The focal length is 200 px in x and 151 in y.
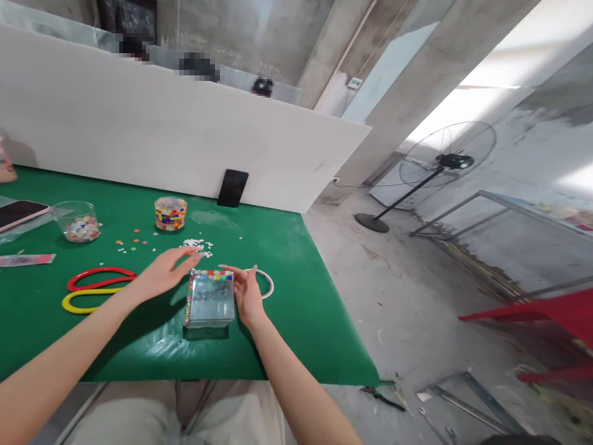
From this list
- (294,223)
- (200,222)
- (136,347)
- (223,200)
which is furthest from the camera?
(294,223)

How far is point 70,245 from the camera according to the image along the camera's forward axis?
0.304 meters

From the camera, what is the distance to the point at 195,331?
11.55 inches

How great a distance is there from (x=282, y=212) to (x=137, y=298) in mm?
581

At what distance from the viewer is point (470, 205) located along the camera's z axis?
325.0 cm

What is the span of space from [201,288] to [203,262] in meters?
0.128

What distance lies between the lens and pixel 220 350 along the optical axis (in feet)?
0.959

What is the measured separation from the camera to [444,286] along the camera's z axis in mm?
2153

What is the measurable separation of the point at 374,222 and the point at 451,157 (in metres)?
1.091

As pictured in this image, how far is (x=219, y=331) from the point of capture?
1.030 ft

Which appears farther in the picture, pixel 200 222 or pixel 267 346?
pixel 200 222

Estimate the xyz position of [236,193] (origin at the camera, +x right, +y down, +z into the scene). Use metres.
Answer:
(-0.202, -0.131, 0.632)

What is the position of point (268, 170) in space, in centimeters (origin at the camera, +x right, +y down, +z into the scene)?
(-9.0, -21.6, 60.4)

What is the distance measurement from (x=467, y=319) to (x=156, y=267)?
2.264 metres

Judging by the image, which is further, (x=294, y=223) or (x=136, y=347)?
(x=294, y=223)

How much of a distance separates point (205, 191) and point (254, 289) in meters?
0.448

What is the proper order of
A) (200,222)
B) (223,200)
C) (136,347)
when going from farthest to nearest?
(223,200) > (200,222) > (136,347)

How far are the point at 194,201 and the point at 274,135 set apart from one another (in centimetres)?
35.7

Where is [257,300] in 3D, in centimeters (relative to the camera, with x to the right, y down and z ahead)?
(-6.7, 17.6, 32.8)

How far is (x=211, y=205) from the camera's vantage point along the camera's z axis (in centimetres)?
60.6

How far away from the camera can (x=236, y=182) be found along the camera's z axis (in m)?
0.602

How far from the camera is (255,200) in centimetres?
68.0

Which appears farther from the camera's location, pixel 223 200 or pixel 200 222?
pixel 223 200
